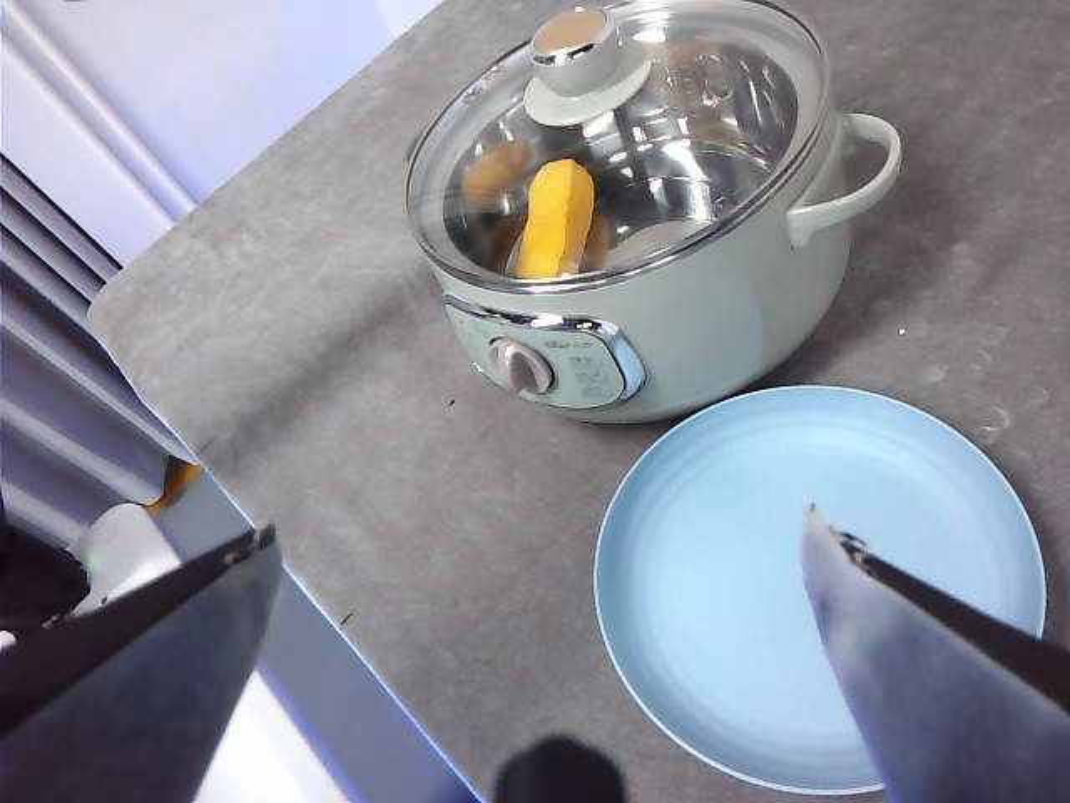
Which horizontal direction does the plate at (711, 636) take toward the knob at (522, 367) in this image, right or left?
left

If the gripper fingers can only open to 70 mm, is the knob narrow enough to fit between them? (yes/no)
yes

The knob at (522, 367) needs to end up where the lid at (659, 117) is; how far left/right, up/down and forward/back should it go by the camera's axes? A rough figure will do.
right by 86 mm; up by 165 mm; forward by 87 mm

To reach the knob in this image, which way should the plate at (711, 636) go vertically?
up

